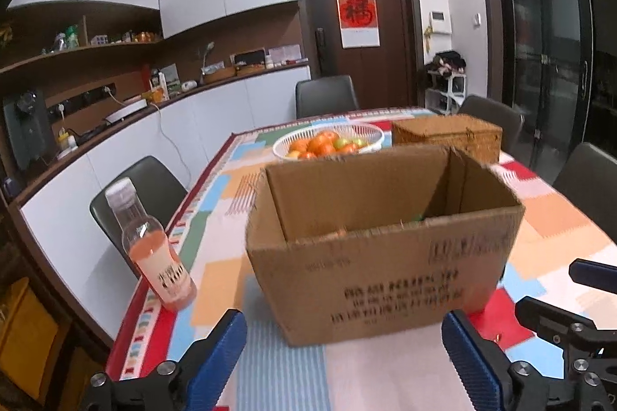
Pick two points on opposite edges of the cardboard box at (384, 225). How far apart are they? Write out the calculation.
True size ≈ 20.2 cm
Edge pixels: (374, 152), (399, 331)
Size in the image = √((399 − 374)² + (331 − 152)²) = 181 px
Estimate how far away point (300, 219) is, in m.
0.34
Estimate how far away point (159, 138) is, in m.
1.18
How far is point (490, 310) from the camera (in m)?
0.29
